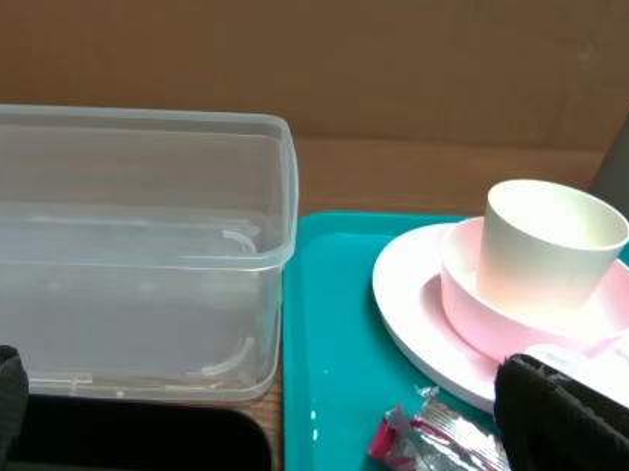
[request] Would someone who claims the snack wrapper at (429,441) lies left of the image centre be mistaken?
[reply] Yes
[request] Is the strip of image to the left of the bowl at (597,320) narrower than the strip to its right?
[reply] No
